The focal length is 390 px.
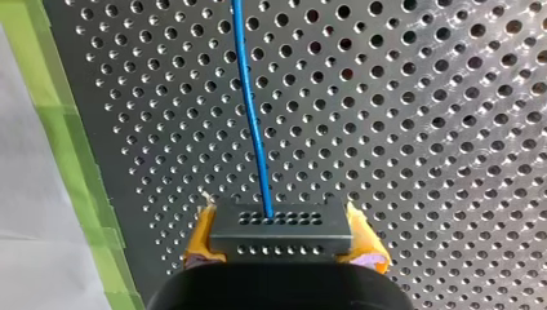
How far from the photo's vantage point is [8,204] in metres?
0.411

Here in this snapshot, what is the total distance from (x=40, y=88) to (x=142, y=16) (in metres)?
0.117

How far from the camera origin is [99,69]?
30.0 centimetres

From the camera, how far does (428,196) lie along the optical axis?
0.305 m

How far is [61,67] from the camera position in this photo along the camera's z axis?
306 mm

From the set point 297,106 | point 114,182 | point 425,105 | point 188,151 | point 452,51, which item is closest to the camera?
point 452,51

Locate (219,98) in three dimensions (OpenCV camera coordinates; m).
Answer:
(-0.042, -0.051, 0.295)

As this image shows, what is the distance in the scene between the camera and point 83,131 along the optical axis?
33.2cm

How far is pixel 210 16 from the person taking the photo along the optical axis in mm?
266

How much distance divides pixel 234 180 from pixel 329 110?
0.104 meters

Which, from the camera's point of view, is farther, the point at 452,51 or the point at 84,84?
the point at 84,84

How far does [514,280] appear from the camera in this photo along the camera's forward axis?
0.332 m

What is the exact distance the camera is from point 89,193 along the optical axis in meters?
0.367

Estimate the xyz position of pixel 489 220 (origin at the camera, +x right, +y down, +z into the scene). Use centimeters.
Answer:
(16.8, 4.2, 30.6)

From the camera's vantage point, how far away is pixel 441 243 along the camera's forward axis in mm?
327

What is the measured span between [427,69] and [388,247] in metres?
0.156

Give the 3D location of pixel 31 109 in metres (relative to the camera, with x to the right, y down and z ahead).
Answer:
(-0.208, -0.048, 0.333)

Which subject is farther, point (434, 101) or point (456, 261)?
point (456, 261)

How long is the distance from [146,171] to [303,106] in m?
0.153

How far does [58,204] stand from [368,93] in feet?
1.033

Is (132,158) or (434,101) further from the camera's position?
(132,158)

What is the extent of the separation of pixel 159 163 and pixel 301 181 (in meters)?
0.124

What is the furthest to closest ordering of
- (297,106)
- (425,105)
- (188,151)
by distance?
(188,151) > (297,106) > (425,105)
